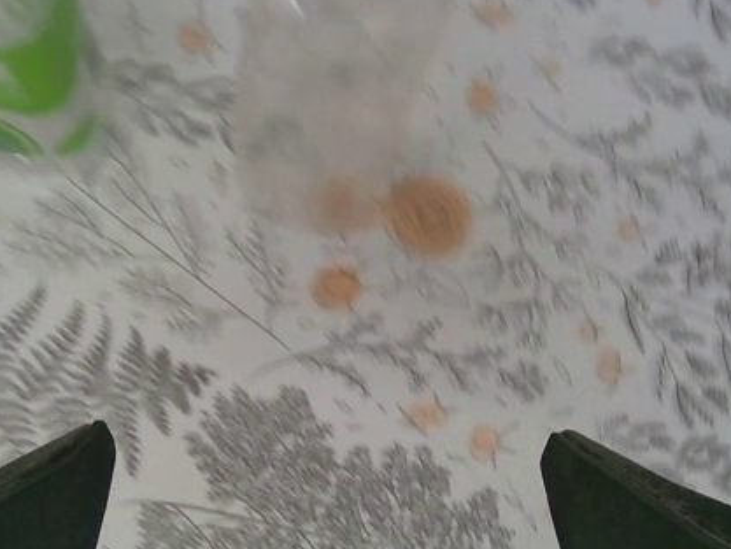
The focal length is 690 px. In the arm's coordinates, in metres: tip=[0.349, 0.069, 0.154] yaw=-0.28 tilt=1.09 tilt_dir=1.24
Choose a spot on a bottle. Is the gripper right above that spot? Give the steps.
Bottle: at (349, 13)
Spot straight below the gripper: (297, 473)
Offset right in the image ≈ 0.004 m
Offset up in the image ≈ 0.107 m
Image right, in the arm's axes = (cos(yaw), sin(yaw)) = (cos(-0.28), sin(-0.28)) = (0.961, -0.276)
Image up, in the arm's axes = (-sin(yaw), cos(yaw)) = (0.276, 0.961)
Move = offset right × image right + offset up × image up = 0.004 × (0.961, -0.276) + 0.107 × (0.276, 0.961) = (0.033, 0.102) m
Target = tip + move = (0.349, 0.069) + (0.033, 0.102) = (0.382, 0.171) m
Distance to move = √(0.033² + 0.102²) = 0.107 m
Lined up (within 0.02 m)? 0.107 ≥ 0.02, so no
